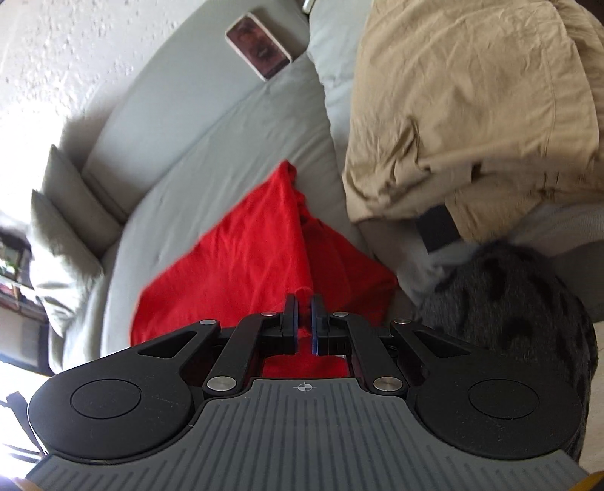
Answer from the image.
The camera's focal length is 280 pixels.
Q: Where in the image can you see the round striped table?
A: not in view
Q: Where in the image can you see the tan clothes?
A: (472, 113)
